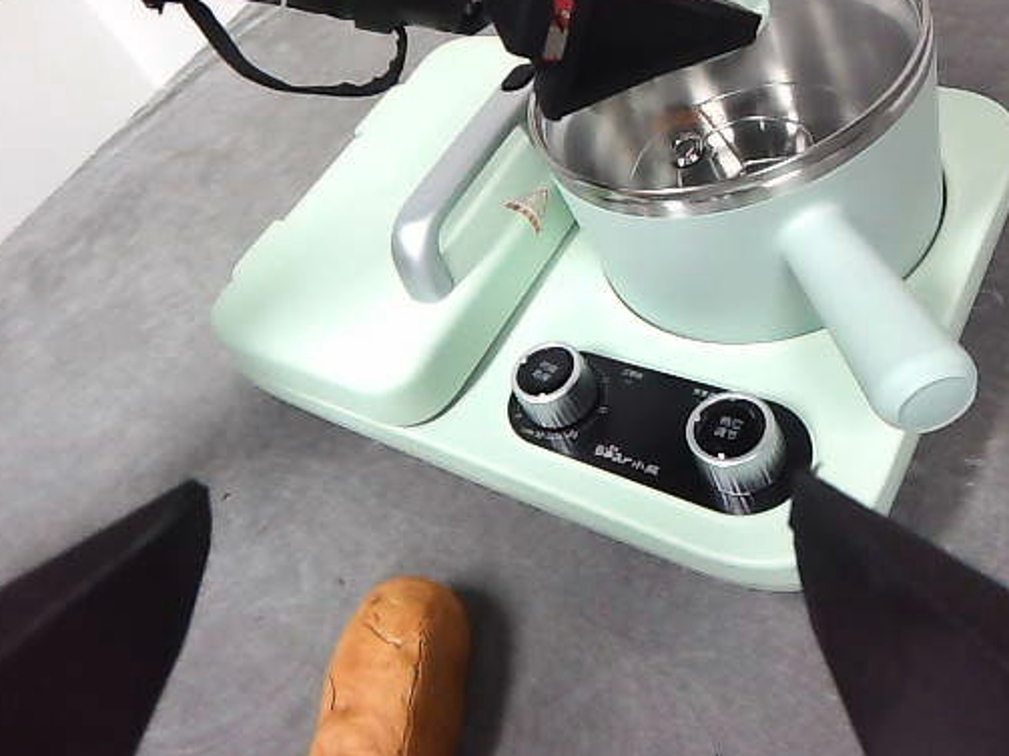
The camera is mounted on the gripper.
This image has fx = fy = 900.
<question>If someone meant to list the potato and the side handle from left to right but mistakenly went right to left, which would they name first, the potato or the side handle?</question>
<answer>the side handle</answer>
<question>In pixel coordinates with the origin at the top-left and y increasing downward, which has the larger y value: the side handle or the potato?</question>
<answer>the potato</answer>
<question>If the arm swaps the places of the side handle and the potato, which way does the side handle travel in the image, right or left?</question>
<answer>left</answer>
